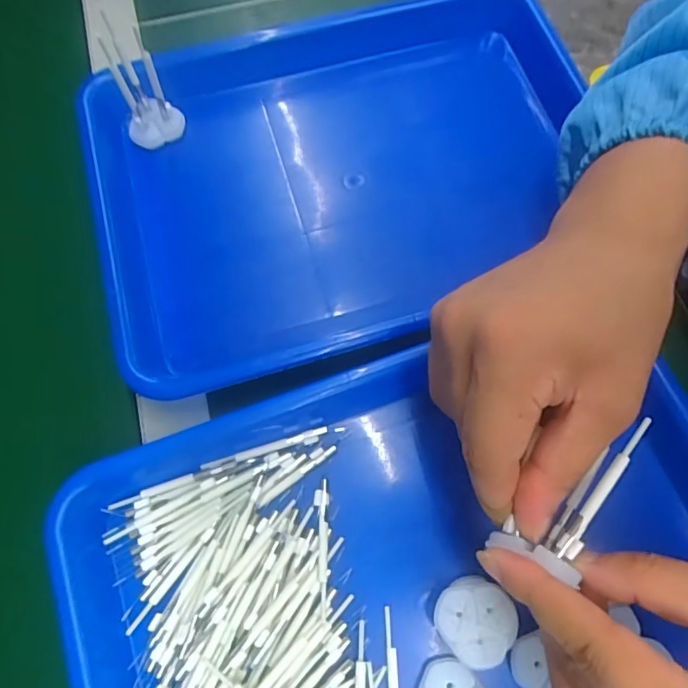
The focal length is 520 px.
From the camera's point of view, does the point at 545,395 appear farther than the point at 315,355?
No

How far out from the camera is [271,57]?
0.386 meters

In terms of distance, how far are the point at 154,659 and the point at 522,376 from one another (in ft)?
0.718

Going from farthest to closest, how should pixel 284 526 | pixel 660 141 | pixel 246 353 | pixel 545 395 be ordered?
pixel 246 353
pixel 284 526
pixel 660 141
pixel 545 395

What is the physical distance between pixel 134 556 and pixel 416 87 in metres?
0.365

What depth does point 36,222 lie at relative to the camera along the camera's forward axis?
92.9 centimetres

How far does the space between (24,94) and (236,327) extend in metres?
0.716

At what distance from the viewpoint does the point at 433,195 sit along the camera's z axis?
359 mm

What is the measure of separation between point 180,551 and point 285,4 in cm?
42.5

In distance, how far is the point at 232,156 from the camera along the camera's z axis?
0.377 m

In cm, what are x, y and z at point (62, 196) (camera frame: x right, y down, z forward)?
(-48.6, -25.3, 91.6)

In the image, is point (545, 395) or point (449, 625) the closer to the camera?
point (545, 395)

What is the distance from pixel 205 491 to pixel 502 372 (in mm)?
171

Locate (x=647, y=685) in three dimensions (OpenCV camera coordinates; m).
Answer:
(0.093, 0.105, 0.151)

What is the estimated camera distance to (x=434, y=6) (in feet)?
1.291

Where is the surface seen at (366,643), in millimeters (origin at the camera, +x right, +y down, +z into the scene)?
(11, 147, 244)

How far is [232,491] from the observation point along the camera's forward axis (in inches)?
10.70

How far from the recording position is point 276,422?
288mm

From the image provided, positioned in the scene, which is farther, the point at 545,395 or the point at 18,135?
the point at 18,135

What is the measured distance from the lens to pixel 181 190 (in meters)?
0.362

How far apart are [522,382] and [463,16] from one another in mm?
337

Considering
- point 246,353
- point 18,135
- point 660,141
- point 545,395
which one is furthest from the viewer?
point 18,135

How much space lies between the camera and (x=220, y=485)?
0.273 meters
